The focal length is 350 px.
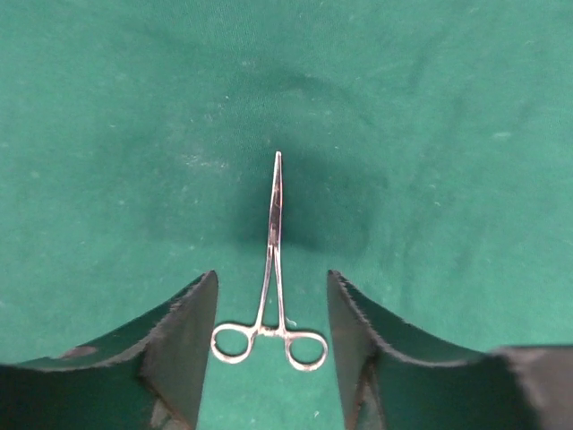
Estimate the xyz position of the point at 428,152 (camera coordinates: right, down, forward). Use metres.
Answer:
(0.056, -0.027, 0.143)

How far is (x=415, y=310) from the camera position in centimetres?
17.9

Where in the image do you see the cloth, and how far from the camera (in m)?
(430,134), 0.139 m

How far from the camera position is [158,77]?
5.32 inches

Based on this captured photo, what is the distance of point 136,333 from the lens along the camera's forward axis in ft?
0.27

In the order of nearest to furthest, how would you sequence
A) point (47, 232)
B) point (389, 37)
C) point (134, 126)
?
point (389, 37), point (134, 126), point (47, 232)

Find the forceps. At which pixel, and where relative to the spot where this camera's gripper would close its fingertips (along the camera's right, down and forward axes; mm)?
(274, 236), offset (0, -16, 15)

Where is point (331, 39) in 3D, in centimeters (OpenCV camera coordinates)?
(1.4, -6.5, 12.6)

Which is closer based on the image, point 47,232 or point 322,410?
point 47,232

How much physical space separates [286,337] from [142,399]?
5.20 inches

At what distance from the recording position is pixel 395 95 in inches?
5.24

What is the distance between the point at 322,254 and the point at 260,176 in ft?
0.16

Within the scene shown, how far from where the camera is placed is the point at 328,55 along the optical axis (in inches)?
5.05

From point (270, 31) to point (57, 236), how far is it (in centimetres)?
14.1

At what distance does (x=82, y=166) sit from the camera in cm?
15.4

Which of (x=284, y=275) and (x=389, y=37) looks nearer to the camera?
(x=389, y=37)

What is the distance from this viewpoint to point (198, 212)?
0.16 metres

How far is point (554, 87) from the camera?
0.422 feet

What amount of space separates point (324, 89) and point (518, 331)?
0.523 feet
